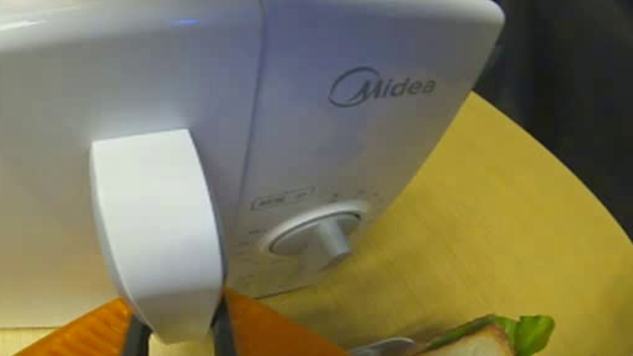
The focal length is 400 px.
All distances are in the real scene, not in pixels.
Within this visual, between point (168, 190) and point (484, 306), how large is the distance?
0.29 m

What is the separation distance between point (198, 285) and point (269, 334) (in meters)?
0.04

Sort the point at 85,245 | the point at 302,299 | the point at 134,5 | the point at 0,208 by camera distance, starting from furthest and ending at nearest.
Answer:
the point at 302,299, the point at 85,245, the point at 0,208, the point at 134,5

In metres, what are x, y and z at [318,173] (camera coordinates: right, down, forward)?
(0.001, -0.002, 0.129)

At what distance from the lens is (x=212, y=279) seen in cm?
8.9

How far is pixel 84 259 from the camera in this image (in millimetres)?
120

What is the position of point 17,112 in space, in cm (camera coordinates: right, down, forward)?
(-6.4, -1.6, 6.6)

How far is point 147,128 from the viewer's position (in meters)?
0.09

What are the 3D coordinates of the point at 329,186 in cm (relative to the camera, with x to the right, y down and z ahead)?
(0.5, 0.3, 13.9)

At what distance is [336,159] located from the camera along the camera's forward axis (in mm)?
127

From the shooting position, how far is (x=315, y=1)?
0.08 meters

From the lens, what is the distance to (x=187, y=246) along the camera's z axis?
8.3cm

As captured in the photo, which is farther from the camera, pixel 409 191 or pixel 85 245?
pixel 409 191

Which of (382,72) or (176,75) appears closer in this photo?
(176,75)

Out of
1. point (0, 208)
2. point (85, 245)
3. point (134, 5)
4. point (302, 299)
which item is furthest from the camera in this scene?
point (302, 299)

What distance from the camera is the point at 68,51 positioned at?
2.43 inches

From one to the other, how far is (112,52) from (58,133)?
1.08 inches

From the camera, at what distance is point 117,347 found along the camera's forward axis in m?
0.09

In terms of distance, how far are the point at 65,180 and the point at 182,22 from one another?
57 mm

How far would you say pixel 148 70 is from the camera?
0.07 meters

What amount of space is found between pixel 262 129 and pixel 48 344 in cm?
9.2

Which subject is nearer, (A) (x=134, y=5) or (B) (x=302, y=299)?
(A) (x=134, y=5)

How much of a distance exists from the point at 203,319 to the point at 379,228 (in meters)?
0.23
